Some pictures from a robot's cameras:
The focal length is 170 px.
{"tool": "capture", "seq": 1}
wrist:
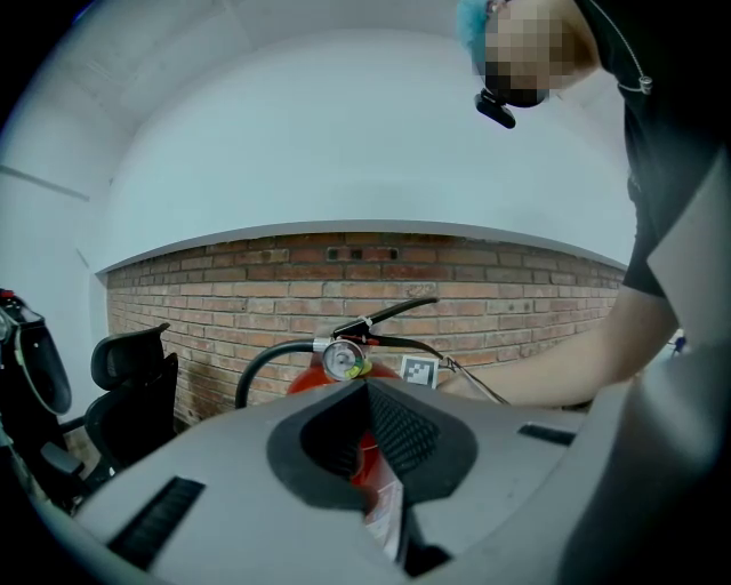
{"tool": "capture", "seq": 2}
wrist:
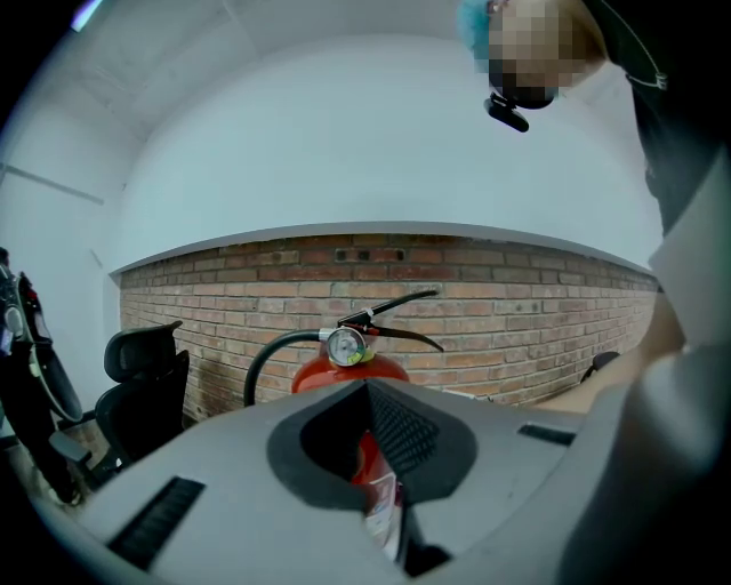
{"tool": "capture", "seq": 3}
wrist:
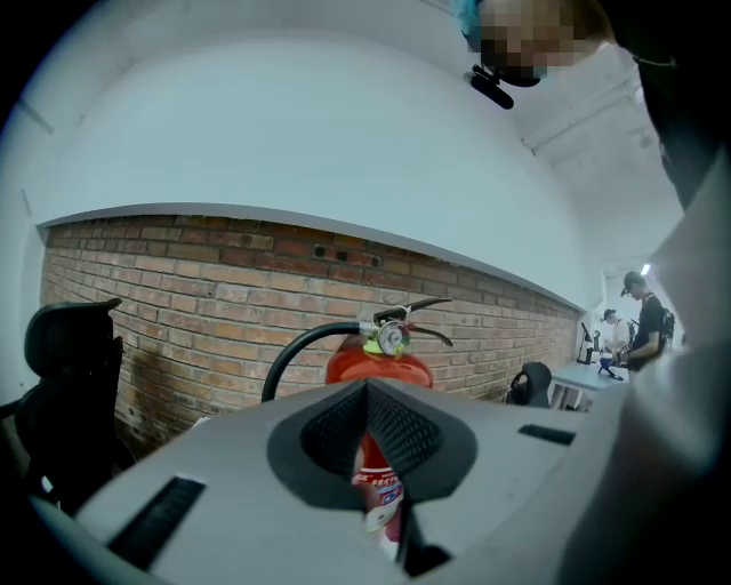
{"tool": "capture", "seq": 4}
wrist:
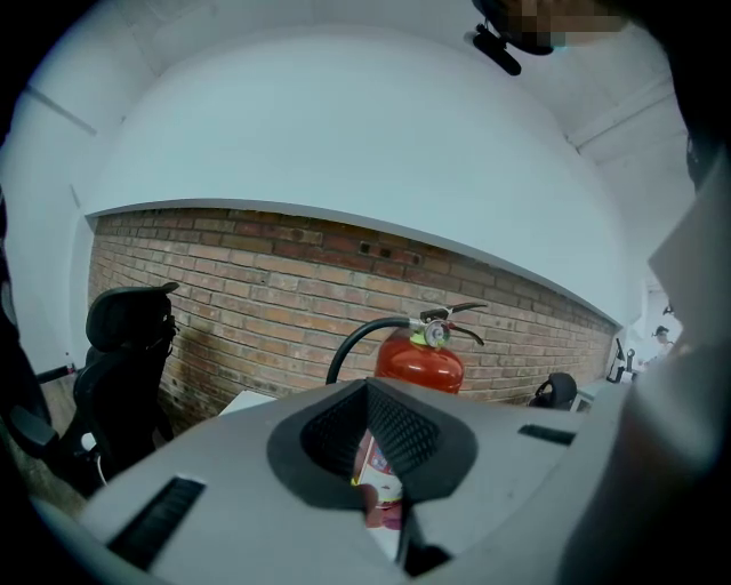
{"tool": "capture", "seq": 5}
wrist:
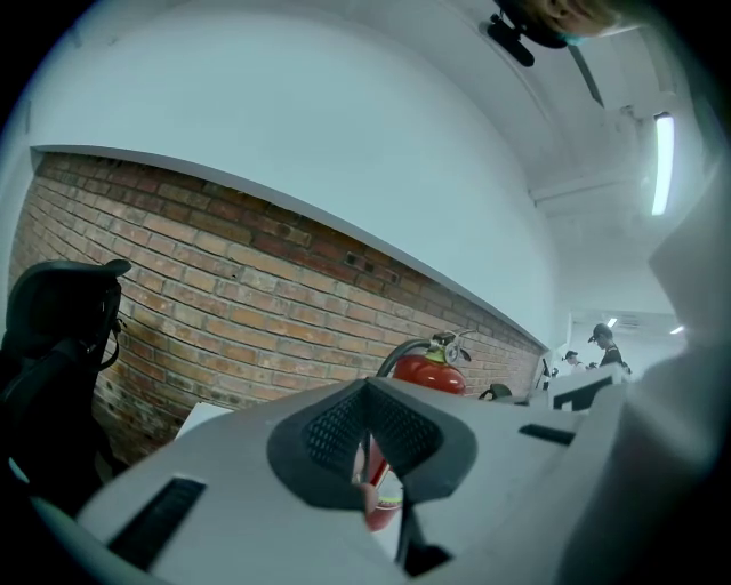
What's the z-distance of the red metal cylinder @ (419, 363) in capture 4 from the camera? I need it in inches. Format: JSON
{"estimate_in": 7.9}

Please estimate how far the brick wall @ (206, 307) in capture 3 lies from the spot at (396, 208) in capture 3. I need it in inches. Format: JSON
{"estimate_in": 26.5}

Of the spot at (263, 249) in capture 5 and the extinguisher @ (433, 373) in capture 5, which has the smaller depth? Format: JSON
{"estimate": "extinguisher @ (433, 373) in capture 5"}

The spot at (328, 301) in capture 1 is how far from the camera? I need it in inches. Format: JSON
{"estimate_in": 21.5}

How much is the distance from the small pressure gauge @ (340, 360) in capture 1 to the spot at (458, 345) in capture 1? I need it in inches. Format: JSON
{"estimate_in": 20.8}

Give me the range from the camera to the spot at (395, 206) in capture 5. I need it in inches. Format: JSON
{"estimate_in": 19.8}

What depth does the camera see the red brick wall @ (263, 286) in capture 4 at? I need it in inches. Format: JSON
{"estimate_in": 22.5}

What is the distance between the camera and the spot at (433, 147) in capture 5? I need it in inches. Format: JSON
{"estimate_in": 22.4}

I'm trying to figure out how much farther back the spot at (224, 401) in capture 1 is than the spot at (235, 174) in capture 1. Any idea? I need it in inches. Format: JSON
{"estimate_in": 5.4}

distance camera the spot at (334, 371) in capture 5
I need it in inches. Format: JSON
{"estimate_in": 23.1}

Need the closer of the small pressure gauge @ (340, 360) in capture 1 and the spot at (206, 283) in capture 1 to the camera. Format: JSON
{"estimate": "small pressure gauge @ (340, 360) in capture 1"}

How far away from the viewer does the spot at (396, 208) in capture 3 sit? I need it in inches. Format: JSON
{"estimate_in": 18.5}

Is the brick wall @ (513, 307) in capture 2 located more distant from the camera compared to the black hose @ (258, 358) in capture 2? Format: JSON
{"estimate": true}

